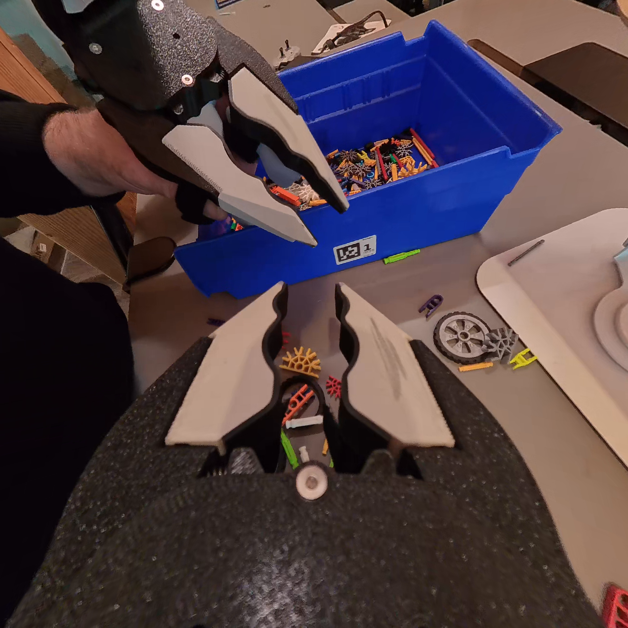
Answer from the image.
Input: Let me know whether point (365,268) is farther from the camera than 10 centimeters. Write 1 for yes and 0 for no.
Output: 1
Input: distance point (605,481) and point (325,241)
Output: 25.3 centimeters
Input: Compare the depth of point (445,104) and point (340,584); which is closer to the camera?
Output: point (340,584)
Input: How far does point (558,164) lie from the point of view of this shot?
Output: 28.7 centimeters
